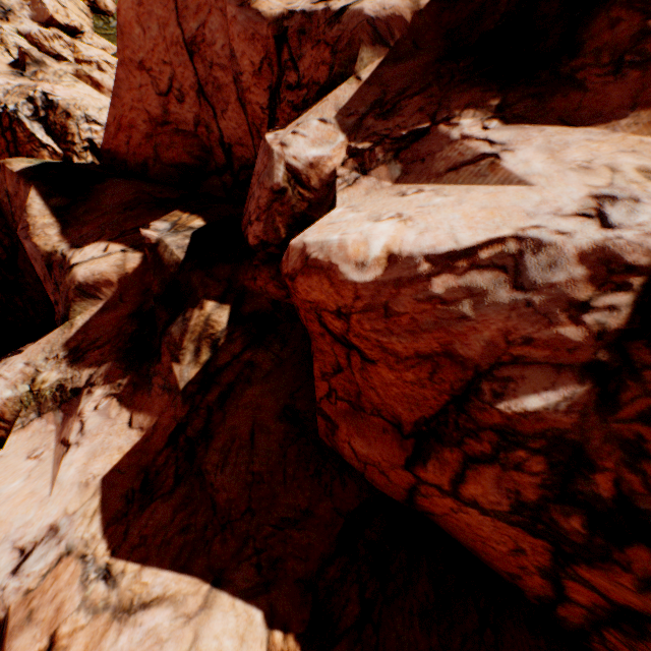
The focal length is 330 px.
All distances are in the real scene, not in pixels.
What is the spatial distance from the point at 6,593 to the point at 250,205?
12925 mm

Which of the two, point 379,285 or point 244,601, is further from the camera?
point 244,601

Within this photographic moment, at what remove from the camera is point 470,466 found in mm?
6492

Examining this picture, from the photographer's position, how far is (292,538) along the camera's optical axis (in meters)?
8.09

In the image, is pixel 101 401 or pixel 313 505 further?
pixel 101 401

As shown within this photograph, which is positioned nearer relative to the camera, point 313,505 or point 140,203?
point 313,505

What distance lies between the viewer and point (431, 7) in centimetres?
1171

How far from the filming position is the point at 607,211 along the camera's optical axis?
19.8ft

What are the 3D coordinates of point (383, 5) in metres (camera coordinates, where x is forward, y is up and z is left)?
(11.35, 11.16, -2.04)

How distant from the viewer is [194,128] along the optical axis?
19.2 meters

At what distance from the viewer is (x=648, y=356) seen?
500 centimetres

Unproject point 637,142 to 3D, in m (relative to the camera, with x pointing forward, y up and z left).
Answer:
(7.32, 4.10, -7.01)

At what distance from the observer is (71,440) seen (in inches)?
444

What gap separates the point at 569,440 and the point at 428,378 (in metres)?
2.41

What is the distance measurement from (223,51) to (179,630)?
22.1 meters

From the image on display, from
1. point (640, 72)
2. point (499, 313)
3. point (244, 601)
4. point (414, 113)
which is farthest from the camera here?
point (414, 113)

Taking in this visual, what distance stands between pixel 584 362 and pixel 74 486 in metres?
13.6

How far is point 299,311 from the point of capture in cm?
913

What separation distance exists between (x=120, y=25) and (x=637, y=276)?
26.3 m

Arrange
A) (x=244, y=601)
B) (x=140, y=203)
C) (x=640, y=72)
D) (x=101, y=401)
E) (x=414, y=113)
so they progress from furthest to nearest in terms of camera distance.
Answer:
(x=140, y=203) → (x=101, y=401) → (x=414, y=113) → (x=640, y=72) → (x=244, y=601)

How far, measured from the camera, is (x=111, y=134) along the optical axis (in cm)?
2125

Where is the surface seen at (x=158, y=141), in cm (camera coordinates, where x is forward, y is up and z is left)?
(2059, 1162, 1059)

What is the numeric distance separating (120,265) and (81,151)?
47.6 ft
